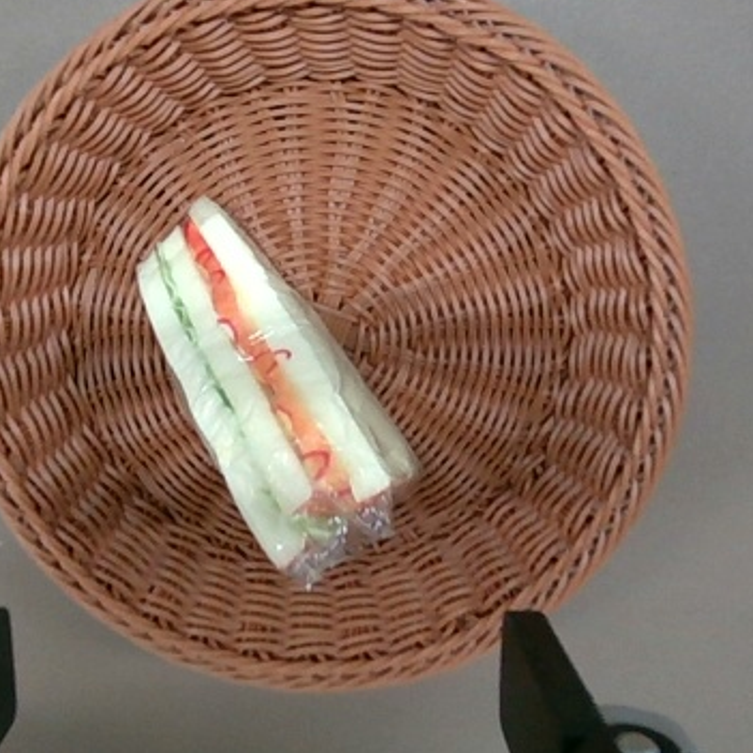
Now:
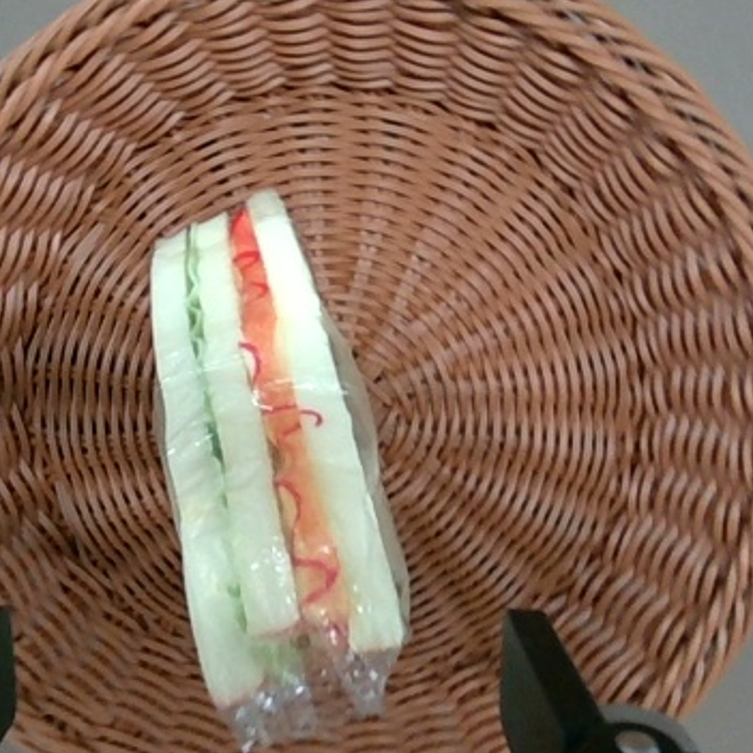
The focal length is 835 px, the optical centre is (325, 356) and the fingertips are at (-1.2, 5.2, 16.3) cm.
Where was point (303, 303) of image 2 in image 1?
[251, 274]
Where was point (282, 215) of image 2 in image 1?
[217, 213]
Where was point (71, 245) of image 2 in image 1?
[78, 292]
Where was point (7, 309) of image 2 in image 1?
[50, 357]
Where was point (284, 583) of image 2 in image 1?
[294, 472]
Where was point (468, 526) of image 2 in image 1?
[454, 391]
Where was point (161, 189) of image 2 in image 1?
[129, 227]
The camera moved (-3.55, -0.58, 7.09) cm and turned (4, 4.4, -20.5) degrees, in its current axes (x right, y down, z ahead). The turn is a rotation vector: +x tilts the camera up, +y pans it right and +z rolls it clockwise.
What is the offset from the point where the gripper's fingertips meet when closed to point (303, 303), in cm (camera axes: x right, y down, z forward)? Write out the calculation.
Match in image 1: (251, 274)
Lens distortion: small
With the camera's turn undone = (251, 274) rotated by (-4, -4.4, 20.5) degrees = (211, 299)
Shift in x = 211 - 303 = -92 px
Pixels from centre = 211 - 325 = -114 px
Depth = (focal length × move right - pixels from centre × move ahead) / shift = (835 × (-3.55) - (-114) × 7.09) / (-92) = (-2964.25 - (-808.26)) / (-92) = -2155.99 / (-92) = 23.4 cm
Right of the camera = (x - centre x) × depth / focal length = (303 - 325) × 23.4 / 835 = -0.6 cm
Down from the camera = (y - centre y) × depth / focal length = (303 - 356) × 23.4 / 835 = -1.5 cm
From the fingertips = (right, down, depth) - fingertips = (-0.6, -1.5, 23.4) - (-1.2, 5.2, 16.3) = (0.6, -6.7, 7.1) cm
Would closing now pinch that exact spot? no
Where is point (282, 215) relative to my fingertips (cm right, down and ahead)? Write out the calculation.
Match in image 1: (217, 213)
Lens distortion: small
With the camera's turn undone = (217, 213) rotated by (-4, -4.4, 20.5) degrees = (201, 230)
Shift in x = 201 - 282 = -81 px
Pixels from centre = 201 - 325 = -124 px
Depth = (focal length × move right - pixels from centre × move ahead) / shift = (835 × (-3.55) - (-124) × 7.09) / (-81) = (-2964.25 - (-879.16)) / (-81) = -2085.09 / (-81) = 25.7 cm
Right of the camera = (x - centre x) × depth / focal length = (282 - 325) × 25.7 / 835 = -1.3 cm
Down from the camera = (y - centre y) × depth / focal length = (215 - 356) × 25.7 / 835 = -4.3 cm
From the fingertips = (right, down, depth) - fingertips = (-1.3, -4.3, 25.7) - (-1.2, 5.2, 16.3) = (-0.1, -9.5, 9.4) cm
Would closing now pinch that exact spot? no
